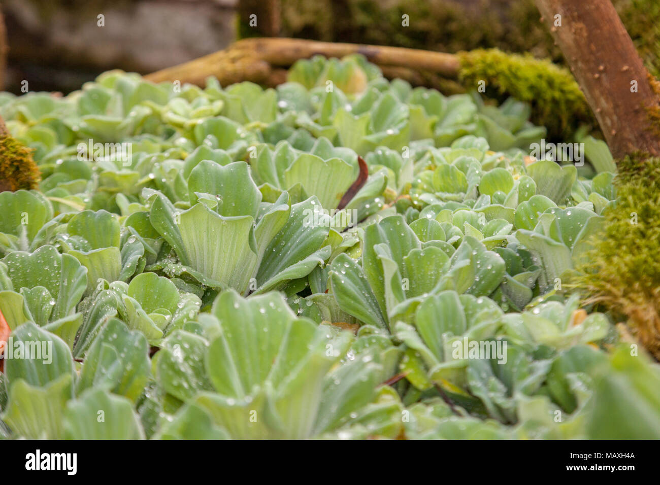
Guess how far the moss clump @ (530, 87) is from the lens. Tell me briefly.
1.17 m or so.
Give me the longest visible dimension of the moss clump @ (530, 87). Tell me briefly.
Around 0.20 m long.
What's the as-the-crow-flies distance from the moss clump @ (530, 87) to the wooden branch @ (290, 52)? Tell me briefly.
About 0.34 m apart.
